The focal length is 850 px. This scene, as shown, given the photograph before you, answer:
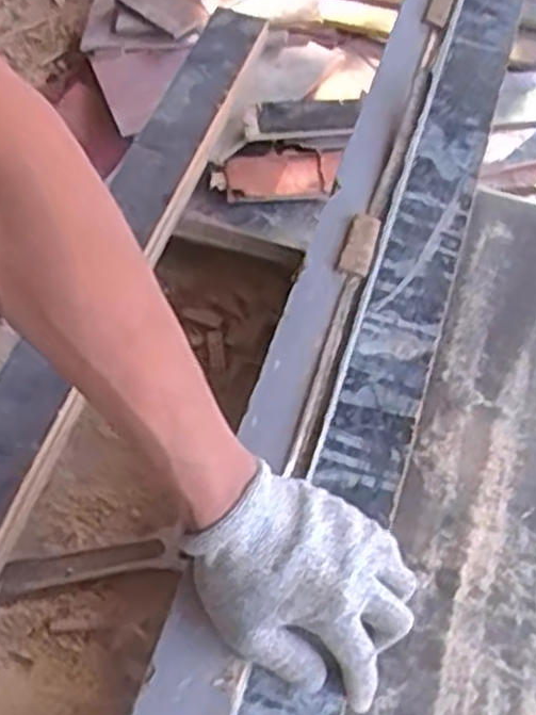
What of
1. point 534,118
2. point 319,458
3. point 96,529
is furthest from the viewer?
point 534,118

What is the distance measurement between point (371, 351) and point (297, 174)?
1.084m

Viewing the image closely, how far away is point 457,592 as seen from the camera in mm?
613

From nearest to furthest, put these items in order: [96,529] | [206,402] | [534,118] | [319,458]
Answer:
[206,402], [319,458], [96,529], [534,118]

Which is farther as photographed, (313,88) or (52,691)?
(313,88)

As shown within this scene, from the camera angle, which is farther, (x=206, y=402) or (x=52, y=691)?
(x=52, y=691)

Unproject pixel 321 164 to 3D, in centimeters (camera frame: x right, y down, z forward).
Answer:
(10.9, -39.5, 171.2)

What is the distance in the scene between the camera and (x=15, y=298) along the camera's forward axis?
0.411m

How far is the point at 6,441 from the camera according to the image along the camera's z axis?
0.651 metres

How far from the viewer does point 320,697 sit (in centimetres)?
54.3

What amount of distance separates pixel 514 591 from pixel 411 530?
0.083 metres

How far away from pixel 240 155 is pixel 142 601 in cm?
125.1

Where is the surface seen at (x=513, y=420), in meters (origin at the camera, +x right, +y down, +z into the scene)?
(0.200, 0.051, 0.693)

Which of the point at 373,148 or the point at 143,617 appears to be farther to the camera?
the point at 373,148

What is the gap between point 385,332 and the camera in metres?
0.694

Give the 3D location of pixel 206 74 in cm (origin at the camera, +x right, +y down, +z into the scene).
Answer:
(-6.5, -30.0, 88.0)

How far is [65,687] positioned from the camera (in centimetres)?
63.3

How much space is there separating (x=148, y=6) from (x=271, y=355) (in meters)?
1.684

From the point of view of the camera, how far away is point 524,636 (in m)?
0.599

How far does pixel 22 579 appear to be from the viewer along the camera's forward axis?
68.6 centimetres

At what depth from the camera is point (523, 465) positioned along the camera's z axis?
0.673 meters

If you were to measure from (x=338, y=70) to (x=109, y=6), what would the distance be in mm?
687

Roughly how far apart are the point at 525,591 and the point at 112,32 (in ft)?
6.227
